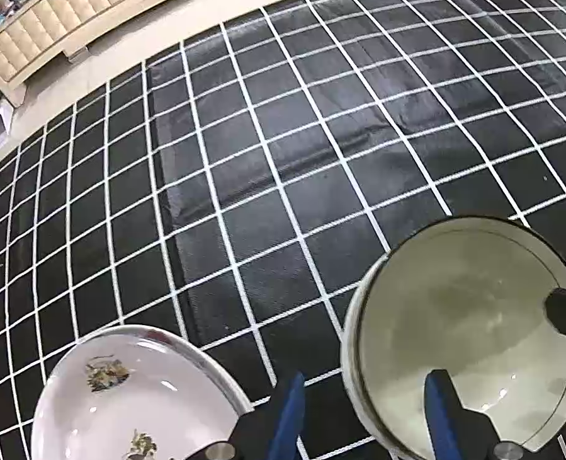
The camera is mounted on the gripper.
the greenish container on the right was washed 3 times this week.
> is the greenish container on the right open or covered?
open
> Find the distance between the black grid cloth @ <356, 137> and the camera.
11.8 inches
> Answer this for the image: the point at <92, 234> closer to the camera than the point at <565, 452>?
No
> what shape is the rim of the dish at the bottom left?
its rim is rounded.
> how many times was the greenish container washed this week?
it was washed 3 times this week.
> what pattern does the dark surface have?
it has a grid of white lines.
> Compare the depth of the point at <237, 146> and the point at <347, 302>; which is closer to the camera?
The point at <347, 302>
> Estimate the distance between the camera and the white bowl @ <466, 332>.
6.5 inches
